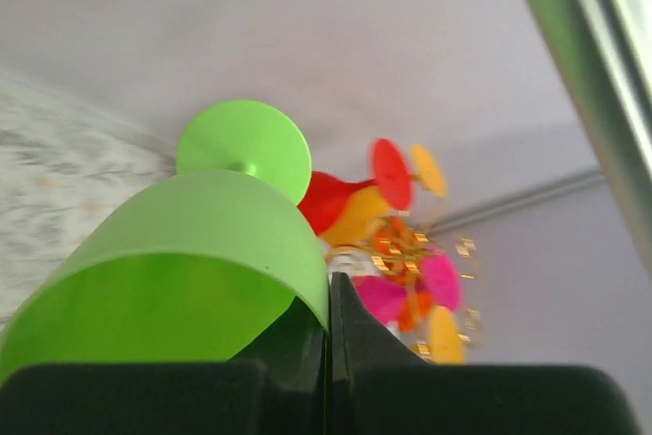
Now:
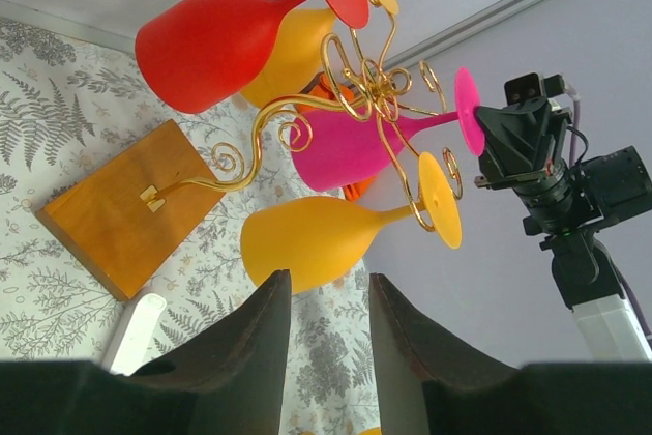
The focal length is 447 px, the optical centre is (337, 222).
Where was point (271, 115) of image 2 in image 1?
[338, 255]
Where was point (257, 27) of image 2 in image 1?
[334, 198]
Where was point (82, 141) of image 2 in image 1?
hidden
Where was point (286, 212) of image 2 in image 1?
hidden
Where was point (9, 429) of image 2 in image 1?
on the gripper
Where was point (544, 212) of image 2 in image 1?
hidden
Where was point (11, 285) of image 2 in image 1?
hidden
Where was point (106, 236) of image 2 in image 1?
hidden
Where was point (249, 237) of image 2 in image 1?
hidden
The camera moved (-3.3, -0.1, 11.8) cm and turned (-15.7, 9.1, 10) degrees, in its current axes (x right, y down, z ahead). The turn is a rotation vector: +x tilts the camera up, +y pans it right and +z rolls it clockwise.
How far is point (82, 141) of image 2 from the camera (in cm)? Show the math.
In image 1: hidden, so can't triangulate
Depth by eye ≈ 48.2 cm
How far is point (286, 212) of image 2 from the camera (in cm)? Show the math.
In image 1: hidden, so can't triangulate
Depth by eye ≈ 37.0 cm
